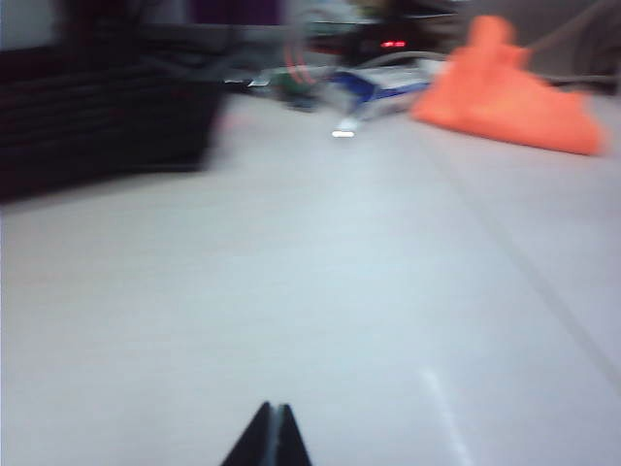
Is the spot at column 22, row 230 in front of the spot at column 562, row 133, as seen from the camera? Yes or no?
yes
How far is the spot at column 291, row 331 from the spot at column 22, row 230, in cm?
22.2cm
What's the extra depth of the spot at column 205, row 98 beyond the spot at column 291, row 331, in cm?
24.9cm
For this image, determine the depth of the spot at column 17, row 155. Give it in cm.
33.8cm
